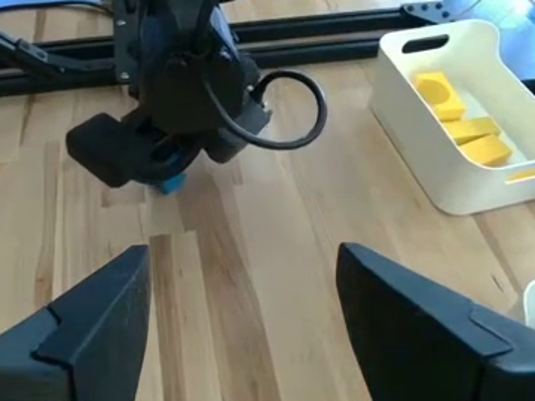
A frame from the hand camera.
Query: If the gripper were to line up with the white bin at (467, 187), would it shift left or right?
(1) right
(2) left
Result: (1) right
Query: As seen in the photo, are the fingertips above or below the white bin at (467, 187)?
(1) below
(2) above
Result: (1) below
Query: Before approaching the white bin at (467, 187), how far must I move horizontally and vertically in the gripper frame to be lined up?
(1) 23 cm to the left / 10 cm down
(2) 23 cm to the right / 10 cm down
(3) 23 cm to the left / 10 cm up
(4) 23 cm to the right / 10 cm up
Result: (2) 23 cm to the right / 10 cm down
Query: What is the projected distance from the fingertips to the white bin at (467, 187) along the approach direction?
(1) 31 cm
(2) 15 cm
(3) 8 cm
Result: (1) 31 cm
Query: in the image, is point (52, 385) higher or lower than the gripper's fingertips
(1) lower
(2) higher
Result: (1) lower
